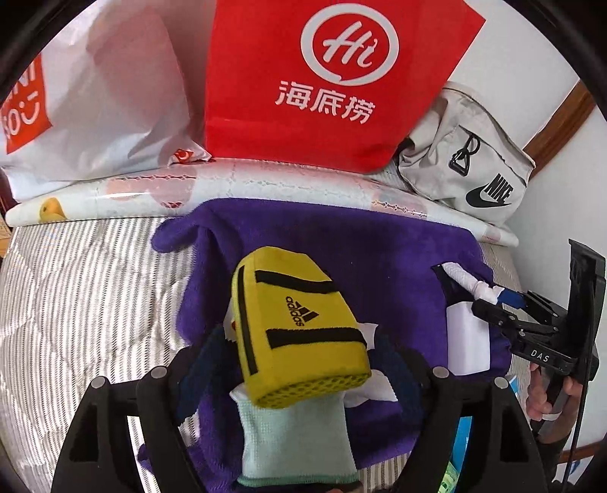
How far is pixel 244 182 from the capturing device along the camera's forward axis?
0.579ft

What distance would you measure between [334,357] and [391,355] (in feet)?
0.09

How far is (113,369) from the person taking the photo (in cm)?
12.1

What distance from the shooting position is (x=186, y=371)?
2.79 inches

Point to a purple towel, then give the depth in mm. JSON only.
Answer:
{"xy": [341, 242], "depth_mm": 209}

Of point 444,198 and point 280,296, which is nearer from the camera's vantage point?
point 280,296

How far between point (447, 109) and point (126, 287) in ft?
1.28

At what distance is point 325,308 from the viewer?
132 millimetres

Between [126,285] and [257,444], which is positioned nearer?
[257,444]

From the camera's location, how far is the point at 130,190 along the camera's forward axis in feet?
0.48

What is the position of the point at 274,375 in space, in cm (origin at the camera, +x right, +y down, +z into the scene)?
(-1.0, 4.6, 8.8)

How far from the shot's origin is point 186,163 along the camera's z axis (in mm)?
195

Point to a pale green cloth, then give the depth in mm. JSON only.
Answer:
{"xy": [296, 435], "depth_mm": 99}

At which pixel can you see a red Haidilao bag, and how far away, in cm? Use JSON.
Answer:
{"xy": [323, 76], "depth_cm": 15.3}

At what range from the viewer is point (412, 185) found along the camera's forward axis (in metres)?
0.29

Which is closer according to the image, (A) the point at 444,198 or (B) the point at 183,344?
(B) the point at 183,344

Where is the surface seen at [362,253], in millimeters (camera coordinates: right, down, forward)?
(60, -9, 219)

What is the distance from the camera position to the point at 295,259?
0.530 feet

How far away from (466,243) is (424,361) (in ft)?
0.85

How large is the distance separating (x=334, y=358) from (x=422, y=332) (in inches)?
6.15
